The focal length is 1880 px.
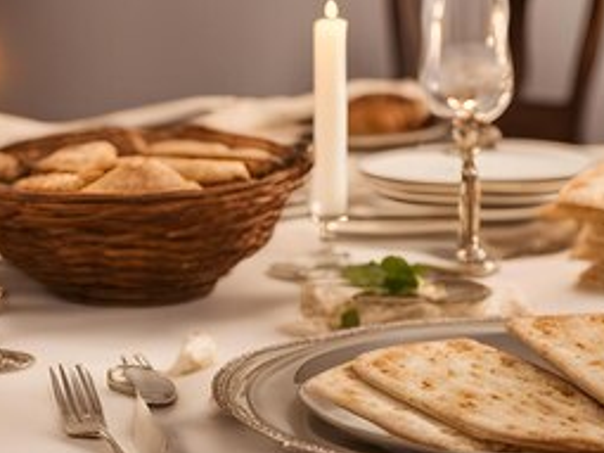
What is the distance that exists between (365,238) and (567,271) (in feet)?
0.89

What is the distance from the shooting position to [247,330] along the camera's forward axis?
169 centimetres

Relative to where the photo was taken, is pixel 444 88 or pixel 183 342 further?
pixel 444 88

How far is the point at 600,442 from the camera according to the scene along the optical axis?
3.73 ft

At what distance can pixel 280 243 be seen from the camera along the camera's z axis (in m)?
2.12

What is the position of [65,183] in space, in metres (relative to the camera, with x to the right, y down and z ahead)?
(-0.22, -0.04, 1.75)

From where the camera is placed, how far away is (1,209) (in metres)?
1.73

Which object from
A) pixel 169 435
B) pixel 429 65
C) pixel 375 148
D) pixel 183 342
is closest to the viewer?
pixel 169 435

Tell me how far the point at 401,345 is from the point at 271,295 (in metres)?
0.47

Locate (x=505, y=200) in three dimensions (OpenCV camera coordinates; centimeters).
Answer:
(23, -3, 211)

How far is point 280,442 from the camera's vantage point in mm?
1209

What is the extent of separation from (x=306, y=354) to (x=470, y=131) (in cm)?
54

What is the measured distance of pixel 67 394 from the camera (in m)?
1.41

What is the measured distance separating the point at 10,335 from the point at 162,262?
16 centimetres

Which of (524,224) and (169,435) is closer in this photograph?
(169,435)

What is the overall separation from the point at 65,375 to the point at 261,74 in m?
3.86

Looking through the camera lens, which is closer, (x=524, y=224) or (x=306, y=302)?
(x=306, y=302)

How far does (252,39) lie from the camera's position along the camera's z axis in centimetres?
528

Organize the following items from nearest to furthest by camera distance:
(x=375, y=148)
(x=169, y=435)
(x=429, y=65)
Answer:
(x=169, y=435), (x=429, y=65), (x=375, y=148)

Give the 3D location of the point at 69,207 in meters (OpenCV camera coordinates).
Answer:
(-0.21, -0.02, 1.70)

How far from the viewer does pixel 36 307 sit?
1.79 m

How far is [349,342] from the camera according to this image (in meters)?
1.46

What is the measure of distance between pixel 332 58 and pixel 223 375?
61 cm
